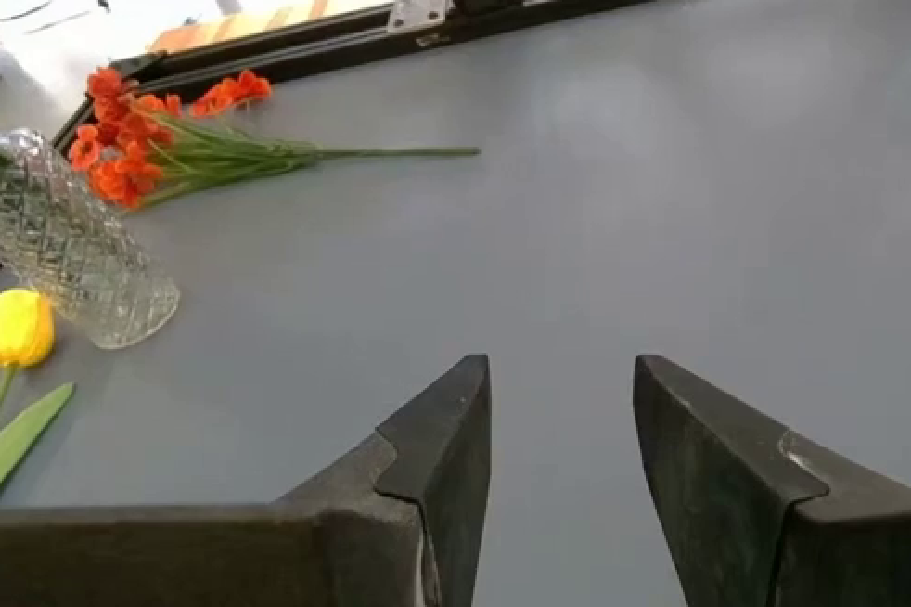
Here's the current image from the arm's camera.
What distance lies between the stem at x=12, y=368 and the tips of the gripper?
1: 9.4 centimetres 2: 14.8 centimetres 3: 23.4 centimetres 4: 36.9 centimetres
4
The yellow tulip at x=15, y=329 is on the left or the right of the end effector?
1: left 2: right
1
What forward advance puts the fingertips level with the yellow tulip at x=15, y=329?
1: 29.1 centimetres 2: 20.4 centimetres
2
